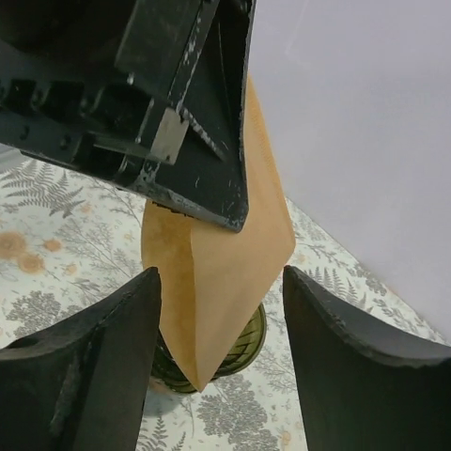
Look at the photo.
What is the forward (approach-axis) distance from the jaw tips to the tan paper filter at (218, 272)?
Counting only the direction the gripper points, the tan paper filter at (218, 272) is ahead of the jaw tips by 1.1 centimetres.
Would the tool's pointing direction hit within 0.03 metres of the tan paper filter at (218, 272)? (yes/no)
Yes
